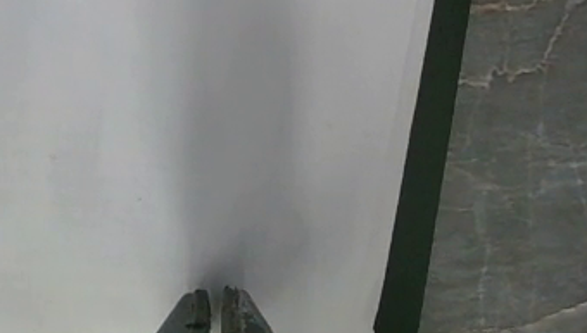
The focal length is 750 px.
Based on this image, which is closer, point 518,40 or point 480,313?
point 518,40

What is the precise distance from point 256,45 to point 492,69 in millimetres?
45

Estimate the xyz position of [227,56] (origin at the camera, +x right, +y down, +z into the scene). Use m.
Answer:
(-0.012, -0.019, 0.134)

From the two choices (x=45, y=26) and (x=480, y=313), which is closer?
(x=45, y=26)

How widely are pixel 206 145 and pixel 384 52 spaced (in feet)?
0.120

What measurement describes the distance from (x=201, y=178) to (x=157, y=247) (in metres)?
0.017

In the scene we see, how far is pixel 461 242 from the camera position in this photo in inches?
6.21

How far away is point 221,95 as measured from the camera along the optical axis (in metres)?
0.136

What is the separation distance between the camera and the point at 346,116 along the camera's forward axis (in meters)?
0.142

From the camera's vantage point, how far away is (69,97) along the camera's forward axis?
13.1 cm

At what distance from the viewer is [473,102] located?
14.7 centimetres

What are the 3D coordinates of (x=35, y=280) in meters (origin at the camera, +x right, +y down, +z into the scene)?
(-0.051, 0.022, 0.142)

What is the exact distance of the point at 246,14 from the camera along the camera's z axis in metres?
0.132

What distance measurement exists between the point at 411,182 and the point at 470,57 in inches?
1.02

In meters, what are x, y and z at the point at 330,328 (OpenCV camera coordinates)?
(0.008, 0.035, 0.158)

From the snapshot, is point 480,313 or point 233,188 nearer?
point 233,188

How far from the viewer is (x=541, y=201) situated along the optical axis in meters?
0.157

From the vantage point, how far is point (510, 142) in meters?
0.151

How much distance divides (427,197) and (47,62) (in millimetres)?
77

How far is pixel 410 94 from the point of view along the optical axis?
143mm

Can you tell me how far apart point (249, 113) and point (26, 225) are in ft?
0.155
